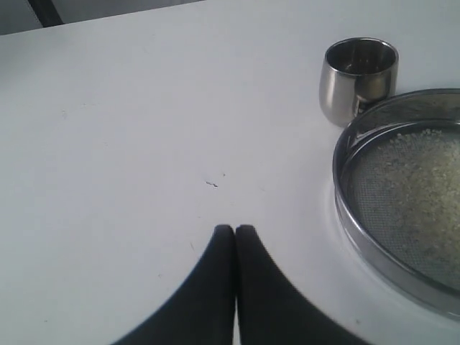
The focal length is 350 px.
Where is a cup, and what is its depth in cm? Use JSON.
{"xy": [360, 65], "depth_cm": 37.5}
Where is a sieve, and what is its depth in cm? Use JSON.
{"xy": [397, 159], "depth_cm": 33.8}
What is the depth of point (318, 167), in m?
0.35
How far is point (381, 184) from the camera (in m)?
0.32
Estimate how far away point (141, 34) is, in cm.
62.3
